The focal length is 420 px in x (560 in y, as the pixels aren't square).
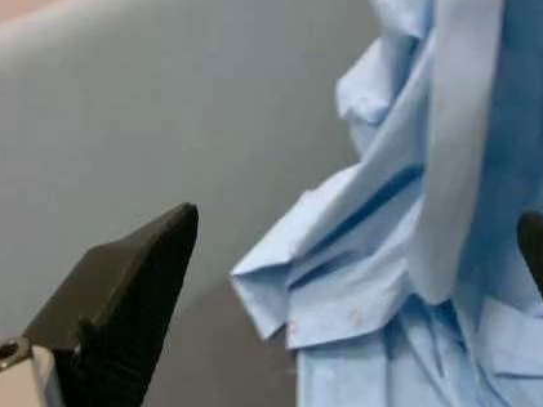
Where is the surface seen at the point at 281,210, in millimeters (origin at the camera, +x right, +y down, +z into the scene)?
(18, 9, 690)

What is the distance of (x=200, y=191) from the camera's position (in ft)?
2.164

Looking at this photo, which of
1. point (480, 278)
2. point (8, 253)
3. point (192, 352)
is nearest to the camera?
point (480, 278)

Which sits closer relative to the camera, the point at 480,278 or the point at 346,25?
the point at 480,278

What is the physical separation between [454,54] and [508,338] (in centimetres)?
19.1

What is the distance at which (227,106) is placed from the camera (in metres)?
0.653

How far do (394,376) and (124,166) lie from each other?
1.465ft

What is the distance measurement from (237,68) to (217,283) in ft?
0.828

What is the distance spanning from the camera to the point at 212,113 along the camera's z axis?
64.9cm

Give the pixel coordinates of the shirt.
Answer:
(480, 237)

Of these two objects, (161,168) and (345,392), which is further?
(161,168)

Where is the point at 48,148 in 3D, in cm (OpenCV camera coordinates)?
(-29.8, -5.5, 60.9)

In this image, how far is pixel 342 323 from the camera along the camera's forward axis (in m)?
0.384

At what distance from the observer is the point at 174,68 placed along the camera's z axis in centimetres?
62.9

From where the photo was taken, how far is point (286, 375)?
1.384ft

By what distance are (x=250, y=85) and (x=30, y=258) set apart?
1.176ft

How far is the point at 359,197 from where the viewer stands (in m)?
0.382

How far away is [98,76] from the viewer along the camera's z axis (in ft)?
2.005
